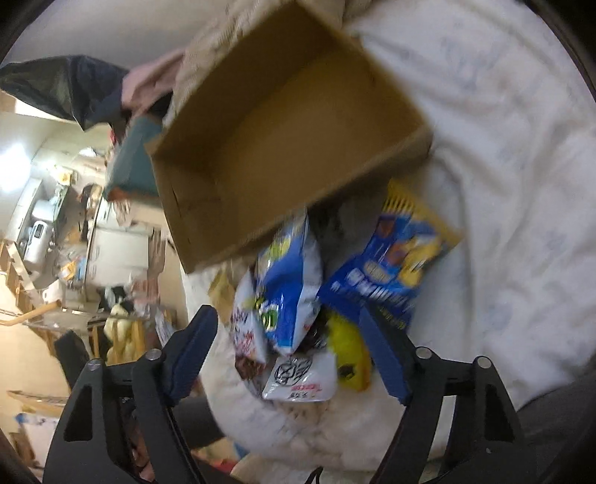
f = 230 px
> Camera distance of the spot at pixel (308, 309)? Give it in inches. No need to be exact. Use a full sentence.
The spot at pixel (308, 309) appears at a camera distance of 6 inches.
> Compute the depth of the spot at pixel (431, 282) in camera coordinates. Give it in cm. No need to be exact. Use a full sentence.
Relative to the camera, the spot at pixel (431, 282) sits at a depth of 15 centimeters.
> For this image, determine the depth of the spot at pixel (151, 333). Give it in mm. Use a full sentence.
The estimated depth of the spot at pixel (151, 333) from the camera is 1447 millimeters.
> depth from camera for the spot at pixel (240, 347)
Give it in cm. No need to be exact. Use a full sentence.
From where the picture was taken, the spot at pixel (240, 347) is about 22 centimeters away.
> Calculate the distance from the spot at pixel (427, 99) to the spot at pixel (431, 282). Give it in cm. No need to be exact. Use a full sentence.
The estimated distance from the spot at pixel (431, 282) to the spot at pixel (427, 99) is 18 centimeters.
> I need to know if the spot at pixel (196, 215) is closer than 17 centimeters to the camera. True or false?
false
